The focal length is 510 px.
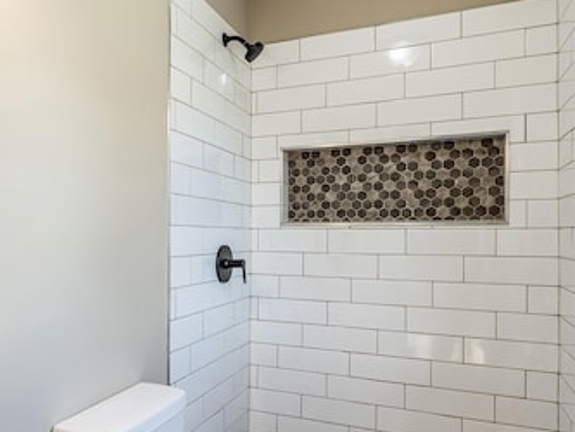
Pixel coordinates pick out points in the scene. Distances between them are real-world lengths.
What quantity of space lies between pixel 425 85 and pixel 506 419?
1427 mm

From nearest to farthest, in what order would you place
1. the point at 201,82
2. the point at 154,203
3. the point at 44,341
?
the point at 44,341 → the point at 154,203 → the point at 201,82

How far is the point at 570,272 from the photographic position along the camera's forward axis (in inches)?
80.6

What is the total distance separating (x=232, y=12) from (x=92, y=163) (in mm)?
1339

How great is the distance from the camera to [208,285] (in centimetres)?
208

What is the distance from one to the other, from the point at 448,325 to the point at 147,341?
4.35ft

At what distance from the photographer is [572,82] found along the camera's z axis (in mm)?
2036

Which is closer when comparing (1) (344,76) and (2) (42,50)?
(2) (42,50)

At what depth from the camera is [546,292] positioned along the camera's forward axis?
225cm

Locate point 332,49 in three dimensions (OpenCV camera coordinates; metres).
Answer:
(0.18, -0.76, 2.51)

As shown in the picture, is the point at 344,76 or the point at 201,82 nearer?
the point at 201,82

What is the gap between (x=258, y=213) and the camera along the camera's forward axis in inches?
101

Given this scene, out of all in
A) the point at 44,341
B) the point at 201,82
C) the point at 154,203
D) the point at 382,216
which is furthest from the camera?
the point at 382,216

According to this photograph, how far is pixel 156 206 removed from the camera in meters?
1.72

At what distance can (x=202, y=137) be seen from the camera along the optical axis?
6.82ft

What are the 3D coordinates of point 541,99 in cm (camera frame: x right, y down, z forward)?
(96, -45, 229)

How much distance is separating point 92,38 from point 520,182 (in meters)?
1.74

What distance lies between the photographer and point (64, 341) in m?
1.25

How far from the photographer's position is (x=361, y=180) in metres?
2.51

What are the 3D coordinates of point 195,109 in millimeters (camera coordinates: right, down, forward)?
(-371, -417, 2032)

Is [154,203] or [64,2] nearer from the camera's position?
[64,2]

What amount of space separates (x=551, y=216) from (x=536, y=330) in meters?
0.45

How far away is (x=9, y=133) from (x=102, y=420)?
754mm
